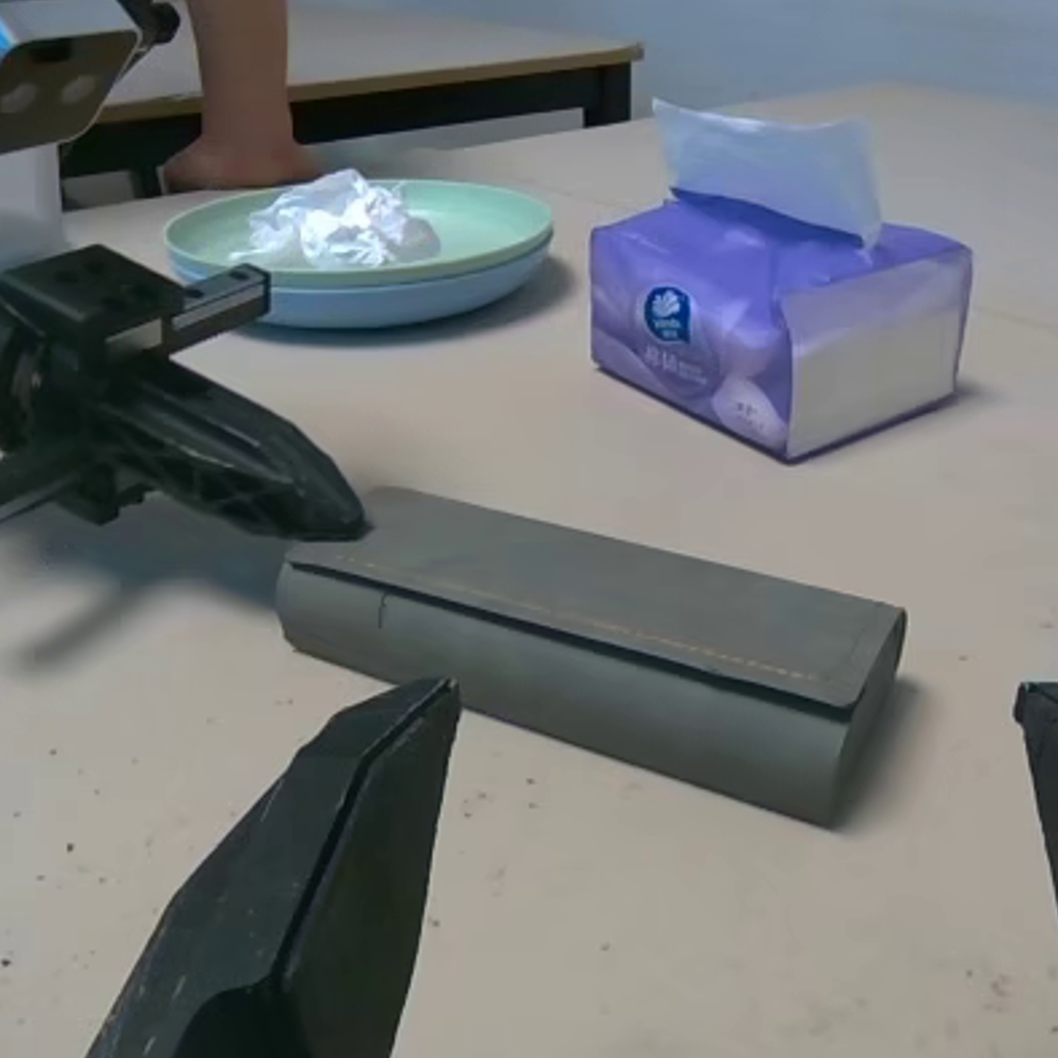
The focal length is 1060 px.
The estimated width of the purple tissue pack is 14.6 centimeters.
